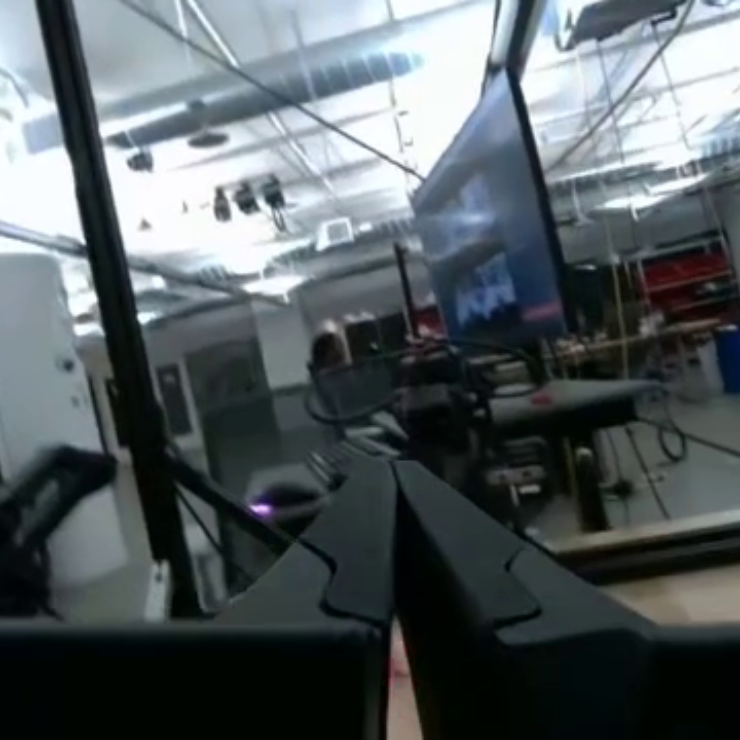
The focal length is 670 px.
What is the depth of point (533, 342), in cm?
113.9
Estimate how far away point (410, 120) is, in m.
4.77
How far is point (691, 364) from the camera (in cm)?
528.4
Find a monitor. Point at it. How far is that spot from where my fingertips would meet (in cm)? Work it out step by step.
Where the fingertips would meet: at (393, 487), depth ≈ 10.9 cm
Monitor: at (482, 206), depth ≈ 124.1 cm
Forward = object depth − fingertip depth = 124.1 − 10.9 = 113.2 cm
Right of the fingertips ≈ 27.6 cm
Down from the fingertips ≈ -32.9 cm
Distance = √(forward² + right² + down²) = √(113.2² + 27.6² + (-32.9)²) = 121.1 cm
